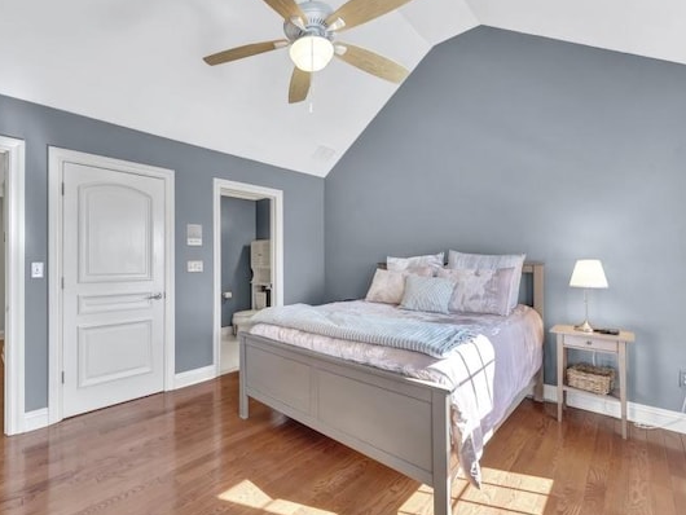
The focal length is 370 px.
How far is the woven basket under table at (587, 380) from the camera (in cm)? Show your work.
Opposite edges: (565, 373), (615, 382)
Real span ≈ 39.2 cm
Span in pixels = √((615 - 565)² + (382 - 373)²) = 51 px
Depth = focal length · real span / span in pixels = 370 · 39.2 / 51 = 284.4 cm
